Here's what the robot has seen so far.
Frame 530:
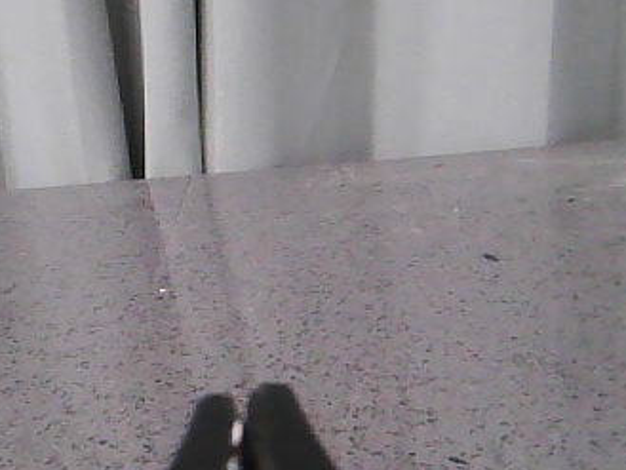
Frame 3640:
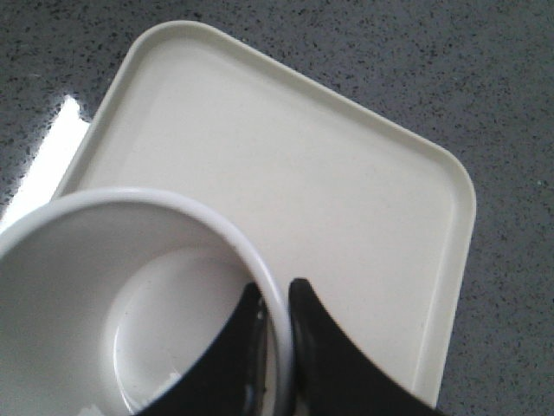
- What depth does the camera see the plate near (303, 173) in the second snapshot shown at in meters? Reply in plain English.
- I'd say 0.247 m.
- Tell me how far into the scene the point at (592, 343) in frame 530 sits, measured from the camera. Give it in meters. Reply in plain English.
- It's roughly 0.380 m from the lens.
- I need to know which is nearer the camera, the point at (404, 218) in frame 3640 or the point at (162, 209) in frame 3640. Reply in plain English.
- The point at (162, 209) in frame 3640 is closer to the camera.
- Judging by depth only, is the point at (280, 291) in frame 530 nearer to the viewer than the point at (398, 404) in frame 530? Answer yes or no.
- no
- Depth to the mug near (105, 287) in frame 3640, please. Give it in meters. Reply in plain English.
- Roughly 0.148 m.
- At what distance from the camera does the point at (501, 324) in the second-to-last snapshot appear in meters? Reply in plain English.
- The depth is 0.399 m.
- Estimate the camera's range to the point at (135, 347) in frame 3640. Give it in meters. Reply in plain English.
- It's 0.156 m away.
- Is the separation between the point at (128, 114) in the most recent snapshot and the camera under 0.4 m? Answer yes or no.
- yes
